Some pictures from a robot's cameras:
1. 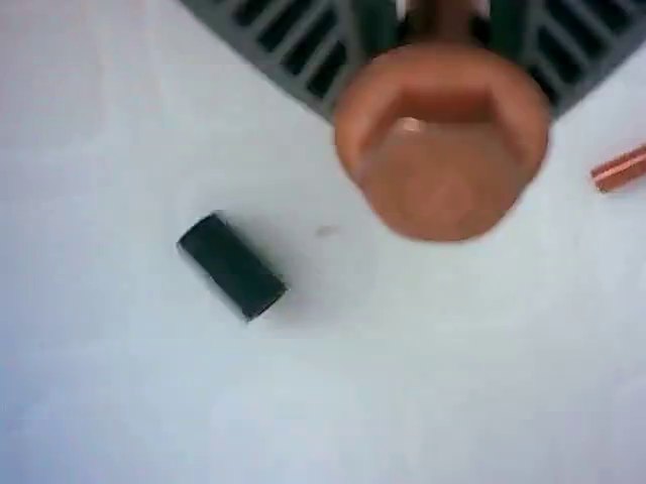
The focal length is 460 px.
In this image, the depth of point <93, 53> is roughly 11.3 in.
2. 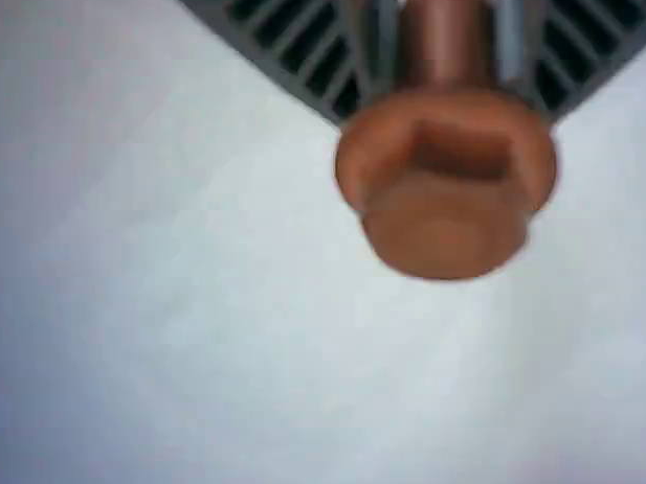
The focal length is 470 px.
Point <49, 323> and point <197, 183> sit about 3.8 in from each other.
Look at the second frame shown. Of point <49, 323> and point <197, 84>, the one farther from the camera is point <49, 323>.
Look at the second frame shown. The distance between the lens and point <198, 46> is 5.4 in.
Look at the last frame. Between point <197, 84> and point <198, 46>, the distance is 0.4 in.
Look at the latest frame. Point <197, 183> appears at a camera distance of 6.3 in.
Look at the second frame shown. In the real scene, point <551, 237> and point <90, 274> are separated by 6.7 in, point to point.
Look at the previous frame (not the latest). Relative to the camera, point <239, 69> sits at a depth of 11.8 in.
